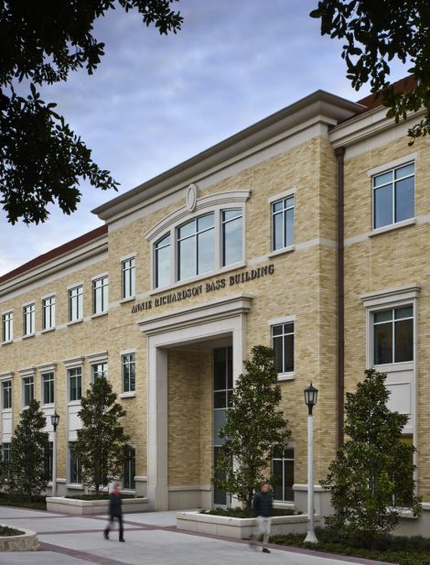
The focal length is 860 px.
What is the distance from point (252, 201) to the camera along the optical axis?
28.4 meters

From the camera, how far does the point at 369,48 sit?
961cm

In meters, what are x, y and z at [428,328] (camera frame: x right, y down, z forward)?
(5.54, 1.19, 22.36)

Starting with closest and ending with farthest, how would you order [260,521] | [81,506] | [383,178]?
1. [260,521]
2. [383,178]
3. [81,506]

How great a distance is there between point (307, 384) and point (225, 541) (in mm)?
5240

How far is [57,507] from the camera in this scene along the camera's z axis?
3331 cm

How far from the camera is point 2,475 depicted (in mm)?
43594

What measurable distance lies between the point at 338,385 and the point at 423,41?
16.4 m

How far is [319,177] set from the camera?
25.7m

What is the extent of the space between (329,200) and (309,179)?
2.97 ft

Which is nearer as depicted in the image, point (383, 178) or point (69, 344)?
point (383, 178)

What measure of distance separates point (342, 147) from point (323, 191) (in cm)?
147

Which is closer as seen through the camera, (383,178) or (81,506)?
(383,178)

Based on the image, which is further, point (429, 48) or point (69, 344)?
point (69, 344)

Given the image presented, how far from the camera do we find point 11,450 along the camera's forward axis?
1604 inches

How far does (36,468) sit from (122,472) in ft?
23.0

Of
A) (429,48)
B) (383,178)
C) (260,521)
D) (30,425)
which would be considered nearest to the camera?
(429,48)

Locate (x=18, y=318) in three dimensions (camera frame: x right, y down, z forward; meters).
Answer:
(-11.25, 2.05, 49.41)

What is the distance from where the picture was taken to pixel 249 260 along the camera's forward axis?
92.6ft

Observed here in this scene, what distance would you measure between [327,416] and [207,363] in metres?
9.36

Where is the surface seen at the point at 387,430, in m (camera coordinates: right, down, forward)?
(4.09, 3.51, 20.44)

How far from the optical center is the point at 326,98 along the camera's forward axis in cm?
2552

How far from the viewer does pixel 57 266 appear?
44156 mm
